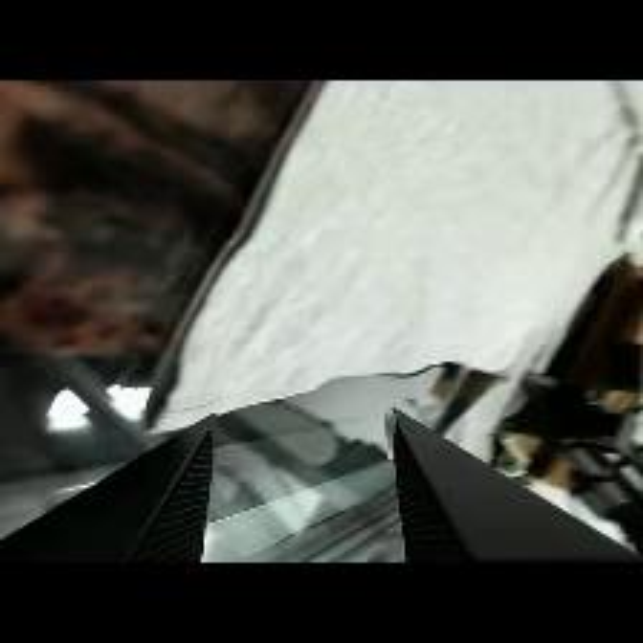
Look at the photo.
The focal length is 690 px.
Between the spot at (587, 222) and the spot at (351, 388), the one lying at greater depth is the spot at (587, 222).
The camera is separated from the spot at (299, 495) by 381 millimetres.
With the spot at (434, 231) set to zero depth, the spot at (420, 311) sits at 50 millimetres.
